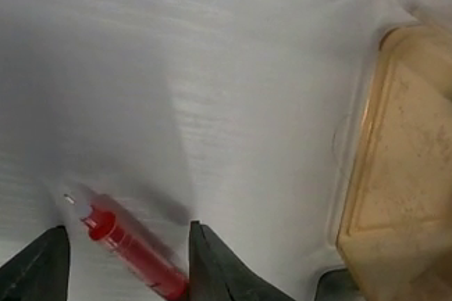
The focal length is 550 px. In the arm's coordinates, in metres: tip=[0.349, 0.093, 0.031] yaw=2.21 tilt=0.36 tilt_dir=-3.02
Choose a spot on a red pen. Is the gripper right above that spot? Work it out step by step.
Red pen: at (111, 229)
Spot straight below the gripper: (127, 233)
Gap right in the picture ≈ -0.005 m
Gap up in the picture ≈ 0.002 m
Picture right, in the arm's axes = (cos(yaw), sin(yaw)) = (cos(2.21), sin(2.21)) = (-0.597, 0.803)
Picture up, in the arm's axes = (-sin(yaw), cos(yaw)) = (-0.803, -0.597)
Move = gap right * picture right + gap up * picture up = -0.005 * (-0.597, 0.803) + 0.002 * (-0.803, -0.597) = (0.001, -0.005) m
New position = tip + move = (0.349, 0.093) + (0.001, -0.005) = (0.350, 0.088) m
Distance to move = sqrt(0.001^2 + (-0.005)^2) = 0.005 m
Lined up (within 0.02 m)? 0.005 < 0.02, so yes
